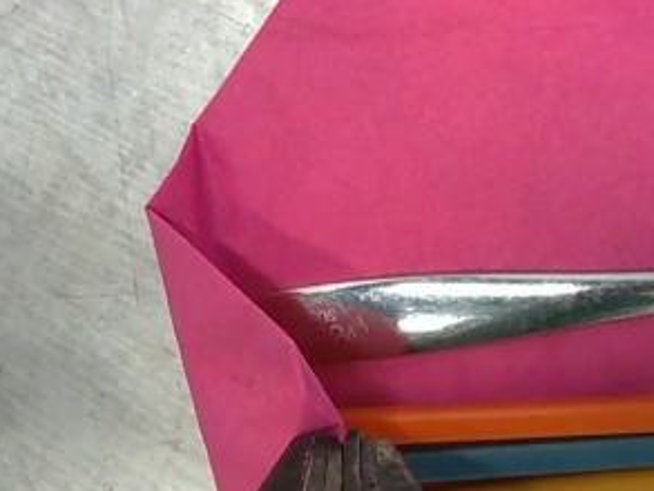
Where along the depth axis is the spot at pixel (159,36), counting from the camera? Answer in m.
0.185 metres
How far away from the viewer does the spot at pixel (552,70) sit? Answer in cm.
16.1 centimetres
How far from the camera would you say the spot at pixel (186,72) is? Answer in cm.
18.3 centimetres
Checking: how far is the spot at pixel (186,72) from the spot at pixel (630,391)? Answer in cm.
10.7 centimetres
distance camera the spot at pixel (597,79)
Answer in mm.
158 millimetres
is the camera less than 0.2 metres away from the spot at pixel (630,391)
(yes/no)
Yes
